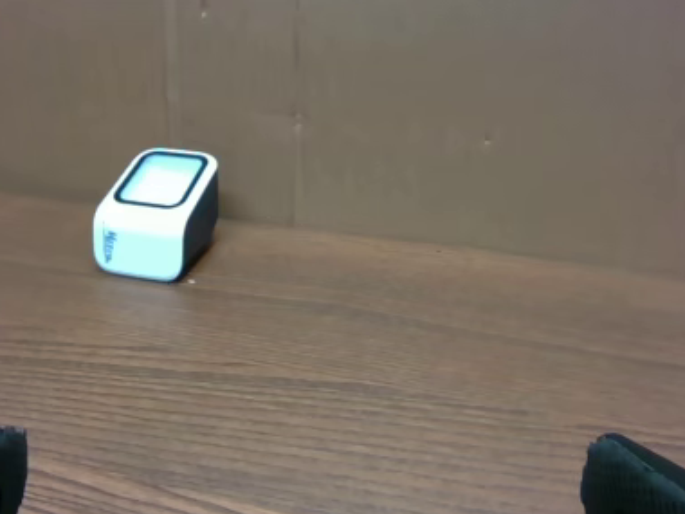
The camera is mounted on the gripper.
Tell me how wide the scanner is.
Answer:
About 10.8 centimetres.
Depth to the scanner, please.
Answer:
About 51.8 centimetres.
